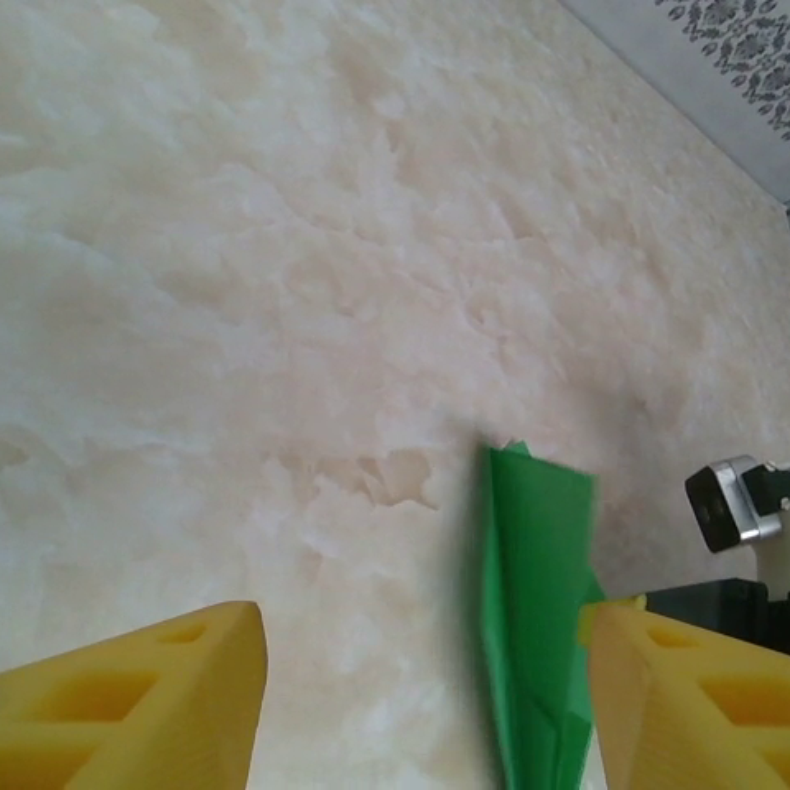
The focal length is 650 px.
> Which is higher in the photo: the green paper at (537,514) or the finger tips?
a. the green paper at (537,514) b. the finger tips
a
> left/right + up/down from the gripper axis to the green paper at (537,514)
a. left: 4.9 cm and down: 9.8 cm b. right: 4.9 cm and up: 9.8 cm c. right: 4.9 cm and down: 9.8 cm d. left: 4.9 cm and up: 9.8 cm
c
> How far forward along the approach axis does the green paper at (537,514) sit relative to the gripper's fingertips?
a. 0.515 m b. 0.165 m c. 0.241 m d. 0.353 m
b
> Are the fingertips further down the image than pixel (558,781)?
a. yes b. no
b
